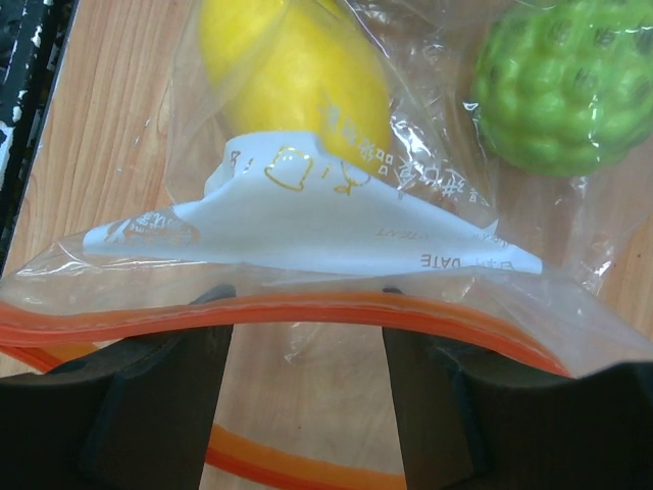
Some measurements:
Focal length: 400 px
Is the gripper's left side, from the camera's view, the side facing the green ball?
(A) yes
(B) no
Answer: B
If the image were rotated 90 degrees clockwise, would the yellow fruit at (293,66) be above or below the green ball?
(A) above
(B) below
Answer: A
